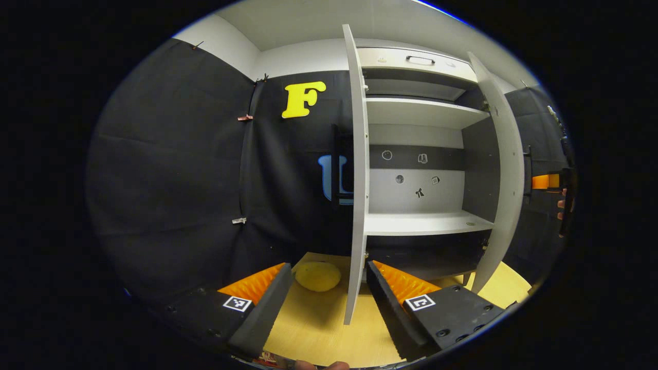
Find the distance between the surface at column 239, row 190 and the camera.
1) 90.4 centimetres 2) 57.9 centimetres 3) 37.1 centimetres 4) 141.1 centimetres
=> 1
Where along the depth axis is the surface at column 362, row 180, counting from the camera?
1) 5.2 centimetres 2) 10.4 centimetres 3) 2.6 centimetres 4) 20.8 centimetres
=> 4
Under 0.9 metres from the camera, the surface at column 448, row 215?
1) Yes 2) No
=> 1
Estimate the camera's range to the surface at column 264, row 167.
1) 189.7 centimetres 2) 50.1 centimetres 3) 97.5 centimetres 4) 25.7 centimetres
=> 3
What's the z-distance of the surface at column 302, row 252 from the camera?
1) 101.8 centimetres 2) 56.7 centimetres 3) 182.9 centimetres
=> 1
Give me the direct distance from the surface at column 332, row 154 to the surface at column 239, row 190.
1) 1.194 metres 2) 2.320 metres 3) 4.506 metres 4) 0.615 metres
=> 4
